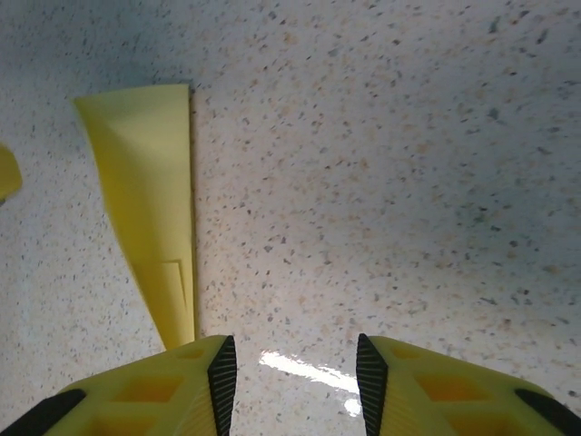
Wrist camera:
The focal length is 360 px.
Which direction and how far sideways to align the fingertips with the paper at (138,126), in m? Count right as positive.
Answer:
-0.092
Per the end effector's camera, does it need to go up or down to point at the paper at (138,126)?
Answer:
up
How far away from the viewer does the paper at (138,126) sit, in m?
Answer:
0.208
